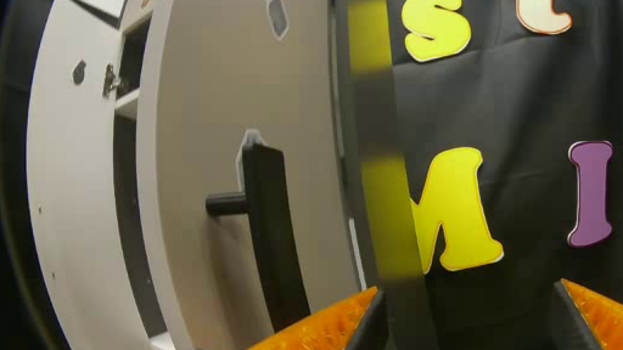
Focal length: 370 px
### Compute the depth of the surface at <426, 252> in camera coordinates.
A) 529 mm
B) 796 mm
B

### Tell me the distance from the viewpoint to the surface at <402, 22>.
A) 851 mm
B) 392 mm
A

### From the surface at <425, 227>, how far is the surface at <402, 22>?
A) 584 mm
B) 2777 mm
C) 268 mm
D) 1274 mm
A

